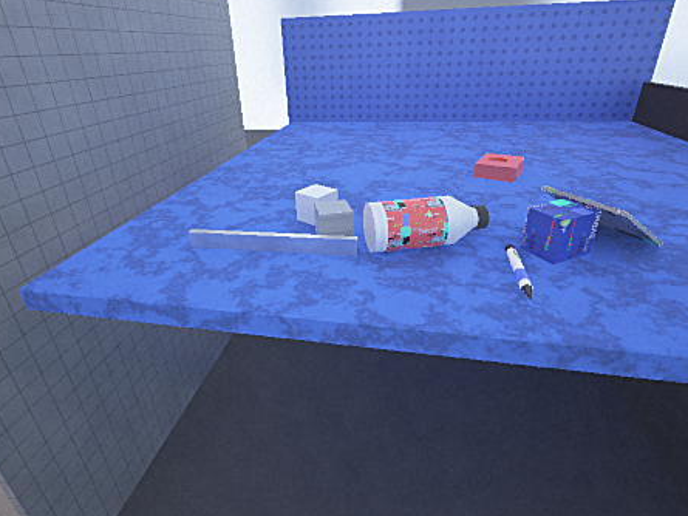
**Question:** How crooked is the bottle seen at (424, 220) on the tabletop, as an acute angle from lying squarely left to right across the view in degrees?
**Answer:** 11 deg

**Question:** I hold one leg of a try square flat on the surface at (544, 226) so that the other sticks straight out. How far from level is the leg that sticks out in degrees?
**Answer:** 0 deg

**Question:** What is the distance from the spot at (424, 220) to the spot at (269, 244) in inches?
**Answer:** 7.5 inches

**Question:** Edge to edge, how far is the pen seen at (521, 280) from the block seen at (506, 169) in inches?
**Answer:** 11.0 inches

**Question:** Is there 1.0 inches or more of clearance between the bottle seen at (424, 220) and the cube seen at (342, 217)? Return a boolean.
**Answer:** false

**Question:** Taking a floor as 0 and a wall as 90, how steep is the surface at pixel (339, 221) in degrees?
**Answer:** 89 deg

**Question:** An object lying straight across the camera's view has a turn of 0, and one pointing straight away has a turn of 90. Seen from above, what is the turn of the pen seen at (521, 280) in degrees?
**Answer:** 80 deg

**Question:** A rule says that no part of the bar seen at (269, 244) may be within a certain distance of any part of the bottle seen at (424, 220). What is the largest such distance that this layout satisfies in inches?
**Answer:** 0.6 inches

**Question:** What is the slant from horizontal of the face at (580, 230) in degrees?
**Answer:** 90 deg

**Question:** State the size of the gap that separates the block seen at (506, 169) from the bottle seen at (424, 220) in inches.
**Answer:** 9.7 inches

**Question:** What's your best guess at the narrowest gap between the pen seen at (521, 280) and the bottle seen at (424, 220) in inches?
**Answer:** 1.3 inches

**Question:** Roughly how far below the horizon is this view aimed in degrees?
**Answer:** 29 deg

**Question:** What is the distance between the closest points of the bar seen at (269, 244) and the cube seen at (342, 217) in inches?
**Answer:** 0.5 inches

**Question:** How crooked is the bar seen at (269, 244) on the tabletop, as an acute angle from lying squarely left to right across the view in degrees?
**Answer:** 8 deg

